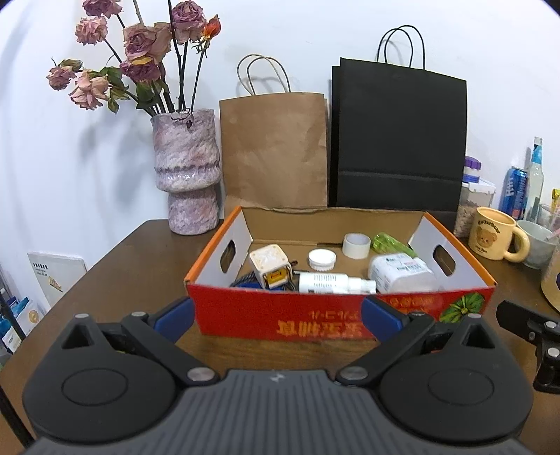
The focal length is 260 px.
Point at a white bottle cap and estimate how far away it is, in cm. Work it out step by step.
Position in the image: (321, 259)
Opposite edges: (308, 260), (335, 260)
Size in pixels = 335 - 308 = 27 px
Physical size: about 4.2 cm
Distance = focal length * physical size / size in pixels = 260 * 4.2 / 27 = 40.4 cm
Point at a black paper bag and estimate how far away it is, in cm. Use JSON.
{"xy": [401, 131], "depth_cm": 39.6}
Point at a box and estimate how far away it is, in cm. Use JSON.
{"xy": [226, 312], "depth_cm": 24.6}
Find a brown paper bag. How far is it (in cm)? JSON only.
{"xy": [275, 134], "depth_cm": 46.5}
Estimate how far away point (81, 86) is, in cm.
28.1
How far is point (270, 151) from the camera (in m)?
0.475
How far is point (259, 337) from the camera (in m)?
0.260
